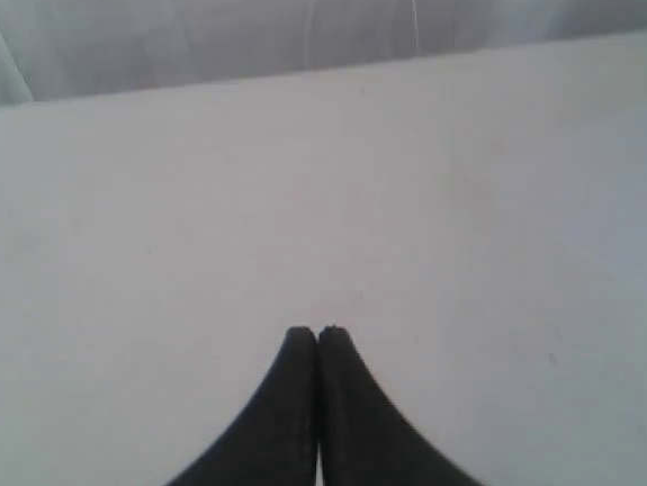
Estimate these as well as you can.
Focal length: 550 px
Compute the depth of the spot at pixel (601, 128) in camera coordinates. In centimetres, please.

50.6 cm

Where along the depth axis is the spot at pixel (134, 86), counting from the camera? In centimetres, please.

71.2 cm

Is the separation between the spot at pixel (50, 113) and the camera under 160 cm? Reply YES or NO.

YES

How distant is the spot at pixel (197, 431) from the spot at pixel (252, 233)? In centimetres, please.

17.3 cm

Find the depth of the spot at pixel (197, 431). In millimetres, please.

291 mm

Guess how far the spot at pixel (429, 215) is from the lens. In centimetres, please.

42.6 cm

